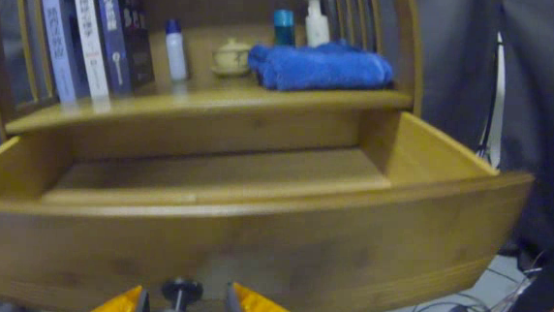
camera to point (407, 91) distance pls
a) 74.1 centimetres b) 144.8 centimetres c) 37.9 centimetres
c
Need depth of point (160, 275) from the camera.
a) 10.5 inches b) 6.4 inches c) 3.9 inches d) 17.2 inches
b
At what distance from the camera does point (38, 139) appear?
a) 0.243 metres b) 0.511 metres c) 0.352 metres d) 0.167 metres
c
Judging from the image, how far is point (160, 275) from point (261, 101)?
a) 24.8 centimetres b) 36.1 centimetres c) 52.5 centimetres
a
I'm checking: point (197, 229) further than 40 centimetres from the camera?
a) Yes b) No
b
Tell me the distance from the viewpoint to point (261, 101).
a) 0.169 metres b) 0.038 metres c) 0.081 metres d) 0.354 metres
d
